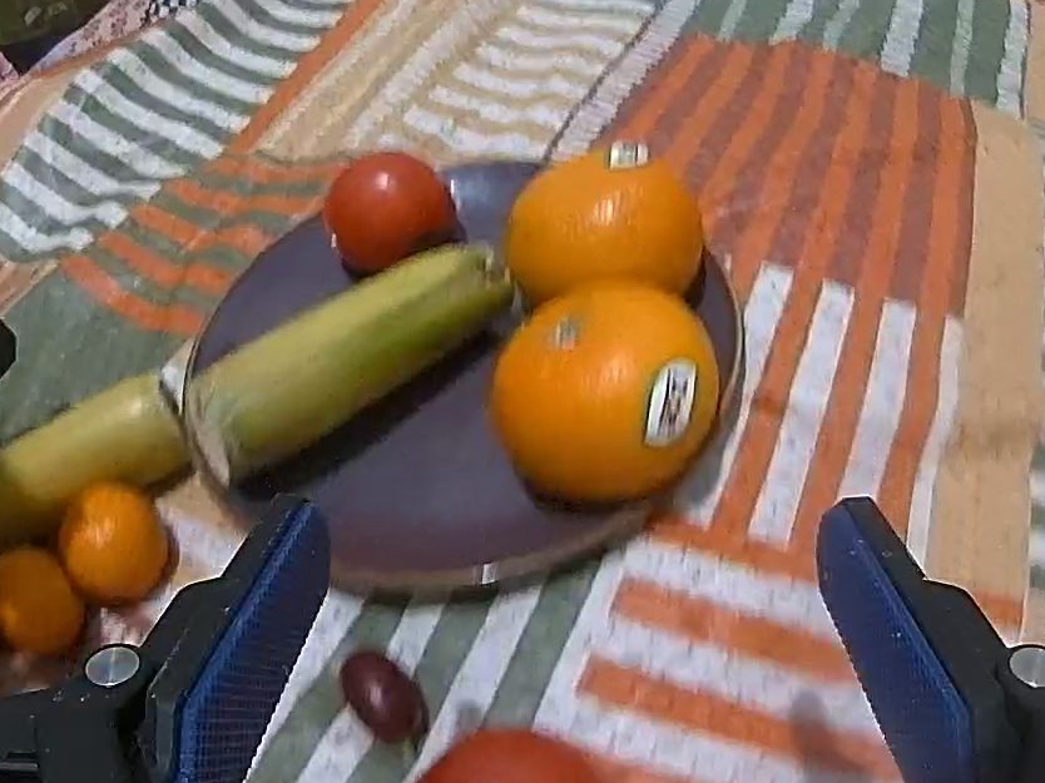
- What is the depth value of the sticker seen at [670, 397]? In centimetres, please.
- About 19 cm.
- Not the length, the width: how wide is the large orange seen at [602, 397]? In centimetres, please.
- About 6 cm.
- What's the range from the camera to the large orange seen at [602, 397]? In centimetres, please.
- About 19 cm.
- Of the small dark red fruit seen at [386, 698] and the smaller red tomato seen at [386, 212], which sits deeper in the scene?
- The smaller red tomato.
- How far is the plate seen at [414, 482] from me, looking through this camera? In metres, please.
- About 0.23 m.
